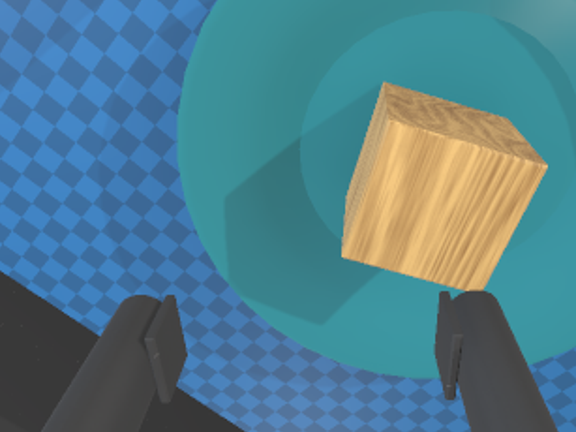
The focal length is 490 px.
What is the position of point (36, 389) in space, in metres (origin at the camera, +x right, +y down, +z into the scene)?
(-0.268, 0.186, 0.561)

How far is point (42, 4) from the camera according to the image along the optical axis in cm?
17.1

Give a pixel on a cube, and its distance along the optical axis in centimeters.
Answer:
[438, 190], 13.0 centimeters

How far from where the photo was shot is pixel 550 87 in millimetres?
153

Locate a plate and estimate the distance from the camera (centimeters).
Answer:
(485, 29), 14.8 centimeters

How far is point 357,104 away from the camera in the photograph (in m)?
0.17

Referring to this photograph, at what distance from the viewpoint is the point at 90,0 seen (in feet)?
0.55

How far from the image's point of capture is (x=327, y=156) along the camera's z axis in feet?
0.58

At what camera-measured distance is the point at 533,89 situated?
154 mm

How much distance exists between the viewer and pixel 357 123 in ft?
0.56

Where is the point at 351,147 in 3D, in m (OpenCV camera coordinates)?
(0.024, -0.025, 0.174)

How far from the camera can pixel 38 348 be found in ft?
1.94
